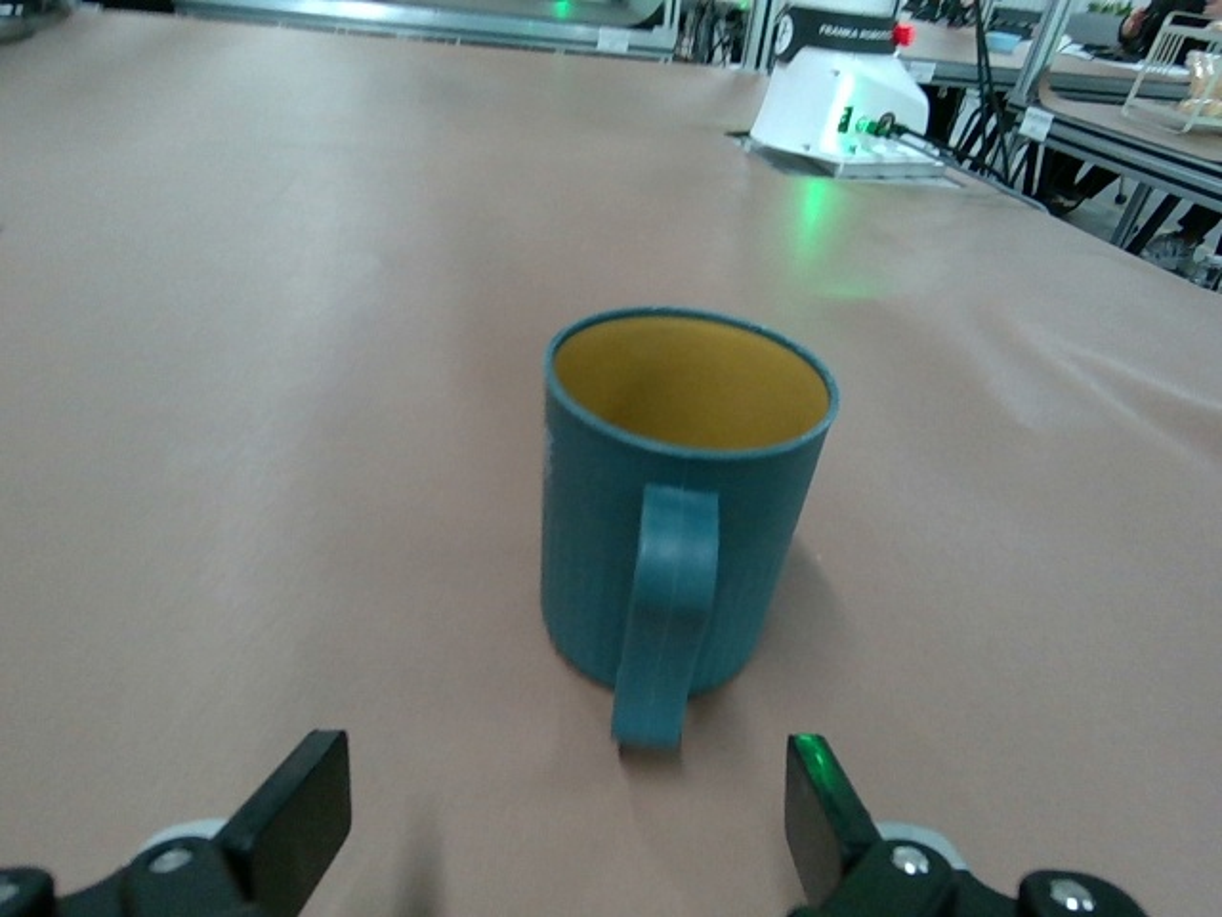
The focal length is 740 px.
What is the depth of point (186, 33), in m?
1.08
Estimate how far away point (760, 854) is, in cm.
18.7
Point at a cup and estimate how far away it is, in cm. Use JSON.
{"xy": [690, 419], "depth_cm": 24.0}
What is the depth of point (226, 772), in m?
0.19
